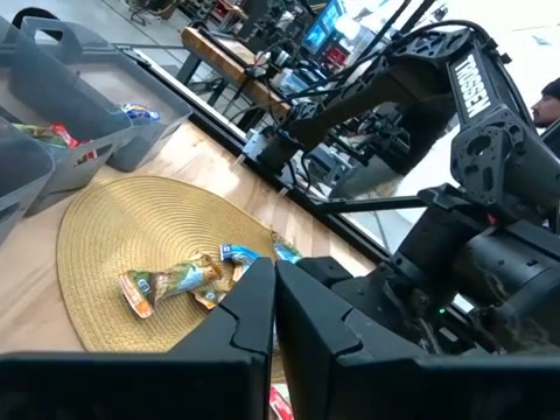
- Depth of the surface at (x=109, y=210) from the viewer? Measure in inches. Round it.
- Maybe 15 inches.
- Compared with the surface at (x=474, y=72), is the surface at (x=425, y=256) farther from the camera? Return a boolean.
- False
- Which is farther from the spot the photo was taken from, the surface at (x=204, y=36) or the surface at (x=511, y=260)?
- My answer is the surface at (x=204, y=36).
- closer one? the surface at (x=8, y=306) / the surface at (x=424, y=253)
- The surface at (x=8, y=306) is closest.
